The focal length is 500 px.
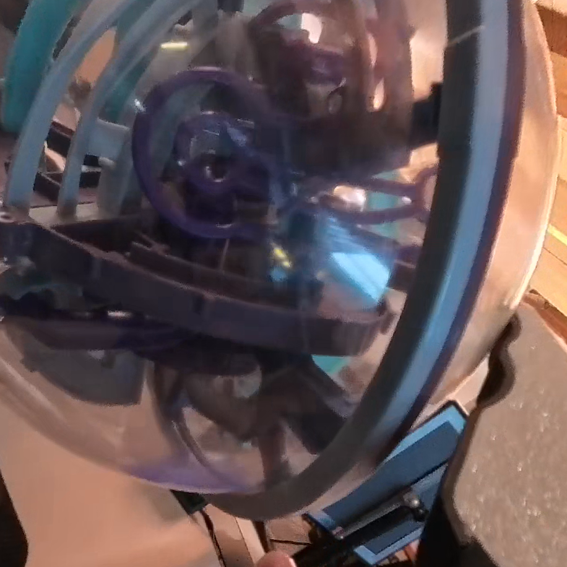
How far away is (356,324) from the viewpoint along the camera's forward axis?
81 mm

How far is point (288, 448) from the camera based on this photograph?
0.288 ft

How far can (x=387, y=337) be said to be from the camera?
81 mm

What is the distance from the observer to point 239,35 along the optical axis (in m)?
0.082

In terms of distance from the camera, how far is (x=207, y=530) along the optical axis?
0.673 m

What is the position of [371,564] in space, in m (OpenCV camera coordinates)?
(0.161, 0.543, 0.938)

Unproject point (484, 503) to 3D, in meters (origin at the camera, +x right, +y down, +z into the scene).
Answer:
(0.028, 0.032, 0.073)

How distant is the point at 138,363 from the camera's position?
8.5cm

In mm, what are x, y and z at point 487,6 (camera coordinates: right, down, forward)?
(26, -35, 72)

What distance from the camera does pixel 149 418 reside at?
0.291 feet

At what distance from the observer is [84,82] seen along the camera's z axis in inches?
3.22

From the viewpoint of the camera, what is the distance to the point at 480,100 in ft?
0.232
